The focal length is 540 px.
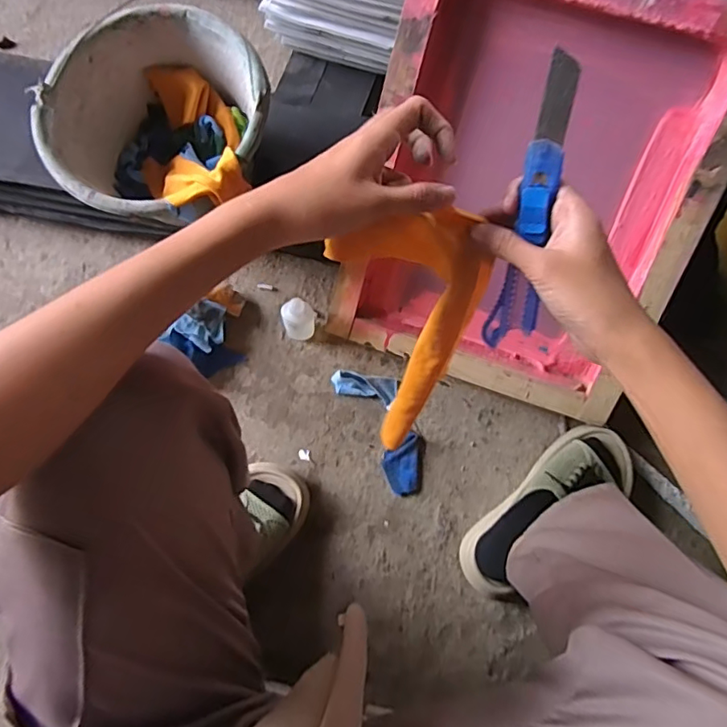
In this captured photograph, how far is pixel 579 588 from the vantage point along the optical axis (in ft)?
1.388

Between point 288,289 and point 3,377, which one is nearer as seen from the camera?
point 3,377

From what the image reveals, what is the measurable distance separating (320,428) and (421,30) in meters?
0.483

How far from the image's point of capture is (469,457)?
70.9 centimetres

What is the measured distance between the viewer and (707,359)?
2.419 ft

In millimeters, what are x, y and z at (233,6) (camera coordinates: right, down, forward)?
(-223, -613, 840)

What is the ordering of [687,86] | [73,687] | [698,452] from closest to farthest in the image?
[698,452] → [73,687] → [687,86]

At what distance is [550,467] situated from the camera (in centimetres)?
65.1

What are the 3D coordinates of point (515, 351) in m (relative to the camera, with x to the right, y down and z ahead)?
(0.195, -0.022, 0.698)

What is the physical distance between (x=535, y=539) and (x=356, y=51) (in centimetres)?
68.4

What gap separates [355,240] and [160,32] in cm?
46.4

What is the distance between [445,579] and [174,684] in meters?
0.378

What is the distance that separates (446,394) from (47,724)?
1.688ft

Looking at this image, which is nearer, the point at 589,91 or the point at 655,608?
the point at 655,608

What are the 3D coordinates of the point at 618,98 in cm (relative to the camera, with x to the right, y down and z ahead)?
(27.7, -29.2, 55.3)

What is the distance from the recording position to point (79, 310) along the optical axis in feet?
0.828

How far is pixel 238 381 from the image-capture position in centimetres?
72.0

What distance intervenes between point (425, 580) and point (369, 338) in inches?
11.69

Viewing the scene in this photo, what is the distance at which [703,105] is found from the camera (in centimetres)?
53.7

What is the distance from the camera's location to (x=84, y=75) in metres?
0.574

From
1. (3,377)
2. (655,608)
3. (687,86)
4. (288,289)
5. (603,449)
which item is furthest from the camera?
(288,289)

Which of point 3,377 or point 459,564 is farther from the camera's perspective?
point 459,564

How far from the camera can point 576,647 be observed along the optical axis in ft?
1.169
